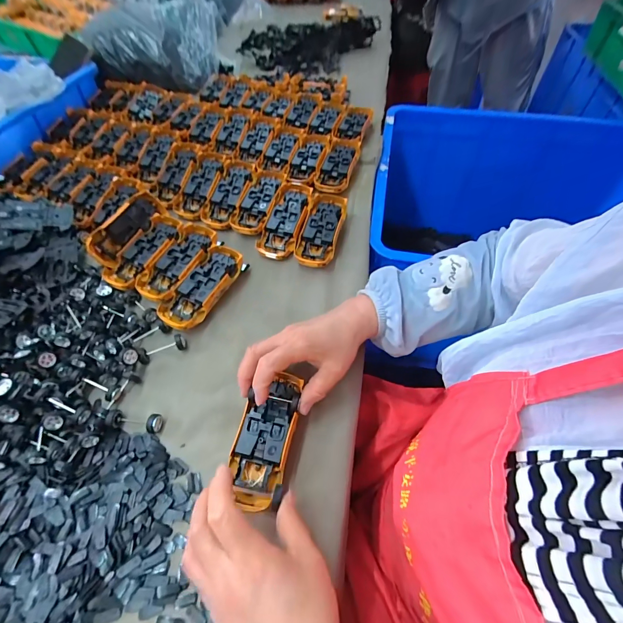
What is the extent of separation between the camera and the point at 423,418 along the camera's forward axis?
1.404 ft

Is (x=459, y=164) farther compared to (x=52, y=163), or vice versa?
(x=459, y=164)

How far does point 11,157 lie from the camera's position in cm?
58.9

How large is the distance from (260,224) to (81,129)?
454 mm

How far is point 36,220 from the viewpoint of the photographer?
0.500 m

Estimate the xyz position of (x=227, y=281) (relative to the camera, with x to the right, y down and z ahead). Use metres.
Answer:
(-0.111, -0.040, 0.450)

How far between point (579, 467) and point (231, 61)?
109.0cm

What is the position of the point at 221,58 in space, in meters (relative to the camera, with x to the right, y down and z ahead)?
(-0.232, -0.654, 0.884)

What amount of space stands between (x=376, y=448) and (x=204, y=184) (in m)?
0.476

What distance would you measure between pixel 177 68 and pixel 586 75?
1062 millimetres

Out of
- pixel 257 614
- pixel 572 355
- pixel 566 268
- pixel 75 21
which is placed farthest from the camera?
pixel 75 21

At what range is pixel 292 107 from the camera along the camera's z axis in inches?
27.71

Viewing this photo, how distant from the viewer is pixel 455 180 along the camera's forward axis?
0.883m

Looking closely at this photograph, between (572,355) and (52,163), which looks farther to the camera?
(52,163)

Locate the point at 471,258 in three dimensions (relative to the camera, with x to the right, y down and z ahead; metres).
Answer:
(0.180, -0.060, 0.385)

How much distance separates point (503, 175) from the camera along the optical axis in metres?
0.863

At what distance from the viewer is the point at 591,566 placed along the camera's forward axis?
0.164 metres

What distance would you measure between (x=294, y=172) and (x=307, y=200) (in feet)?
0.273

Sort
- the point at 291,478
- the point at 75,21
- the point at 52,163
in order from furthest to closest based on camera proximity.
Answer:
the point at 75,21, the point at 52,163, the point at 291,478

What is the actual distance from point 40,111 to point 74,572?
748 millimetres

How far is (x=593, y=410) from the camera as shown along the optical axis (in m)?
0.205

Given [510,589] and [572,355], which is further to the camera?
[572,355]

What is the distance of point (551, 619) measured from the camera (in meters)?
0.173
